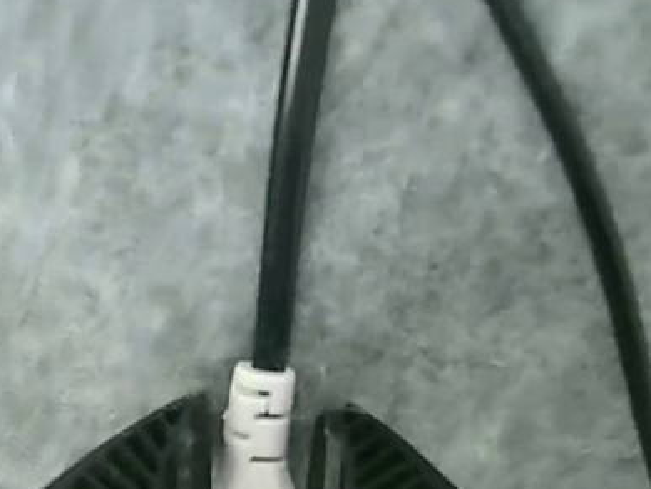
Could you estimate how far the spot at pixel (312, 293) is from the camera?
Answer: 4.5 in.
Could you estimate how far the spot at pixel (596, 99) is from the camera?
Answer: 4.2 in.
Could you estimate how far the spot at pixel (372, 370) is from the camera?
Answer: 4.7 in.
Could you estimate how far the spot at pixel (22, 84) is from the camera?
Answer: 4.0 in.
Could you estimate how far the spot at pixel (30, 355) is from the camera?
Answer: 4.4 in.
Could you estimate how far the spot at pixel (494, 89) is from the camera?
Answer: 4.2 in.
